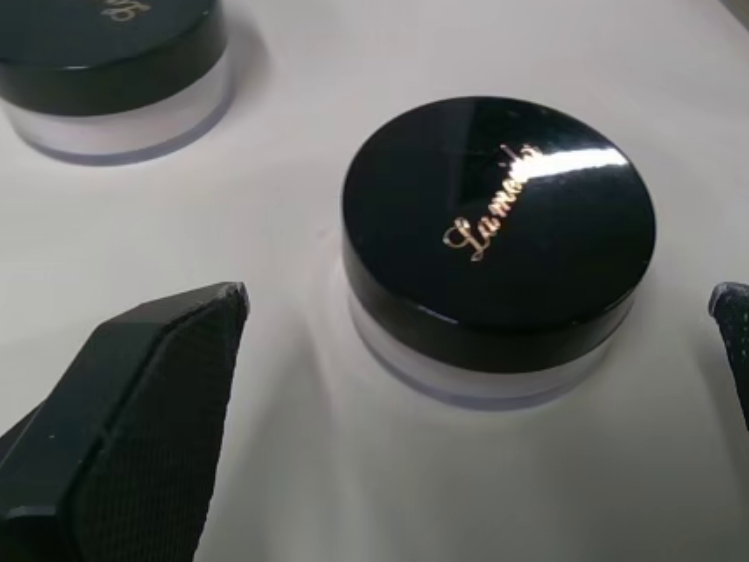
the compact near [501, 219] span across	4.6 cm
